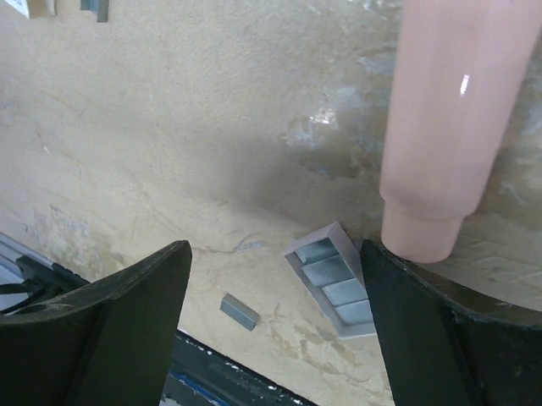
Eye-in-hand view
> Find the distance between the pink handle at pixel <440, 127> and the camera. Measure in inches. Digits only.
3.5
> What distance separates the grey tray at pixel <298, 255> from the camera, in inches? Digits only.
6.3
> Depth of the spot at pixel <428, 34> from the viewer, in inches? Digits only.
3.2
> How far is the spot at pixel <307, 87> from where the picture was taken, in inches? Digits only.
5.2
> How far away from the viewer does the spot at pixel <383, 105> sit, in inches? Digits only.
4.8
